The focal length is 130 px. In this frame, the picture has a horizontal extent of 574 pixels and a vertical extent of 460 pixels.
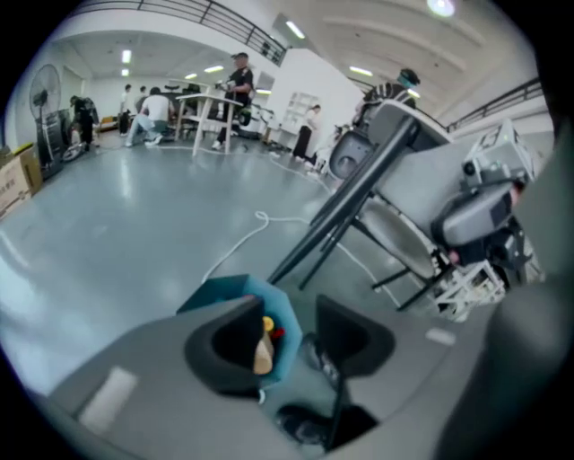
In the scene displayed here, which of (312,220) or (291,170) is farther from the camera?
(291,170)

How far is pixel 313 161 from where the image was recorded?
3.158 m

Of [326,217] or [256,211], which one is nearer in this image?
[326,217]

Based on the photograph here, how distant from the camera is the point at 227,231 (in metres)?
0.693

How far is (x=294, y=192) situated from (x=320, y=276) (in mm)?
985

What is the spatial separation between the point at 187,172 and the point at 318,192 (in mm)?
1508

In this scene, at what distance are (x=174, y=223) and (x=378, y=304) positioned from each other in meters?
1.248

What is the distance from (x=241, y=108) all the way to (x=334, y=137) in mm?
1956

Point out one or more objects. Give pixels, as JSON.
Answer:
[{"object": "container", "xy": [262, 357]}, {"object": "bin", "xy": [284, 323]}]

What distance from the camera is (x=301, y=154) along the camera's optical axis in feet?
10.481

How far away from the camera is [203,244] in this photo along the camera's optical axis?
1.886ft

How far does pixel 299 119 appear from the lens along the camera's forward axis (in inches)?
126.83

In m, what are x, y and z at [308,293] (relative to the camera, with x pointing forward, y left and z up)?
(0.586, -0.102, -0.288)

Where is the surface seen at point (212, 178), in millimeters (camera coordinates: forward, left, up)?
(1064, 663, 467)

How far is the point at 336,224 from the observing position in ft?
1.098

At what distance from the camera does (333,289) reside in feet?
2.126

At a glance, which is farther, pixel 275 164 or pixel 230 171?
pixel 275 164

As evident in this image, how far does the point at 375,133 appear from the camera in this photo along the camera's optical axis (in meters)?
0.433
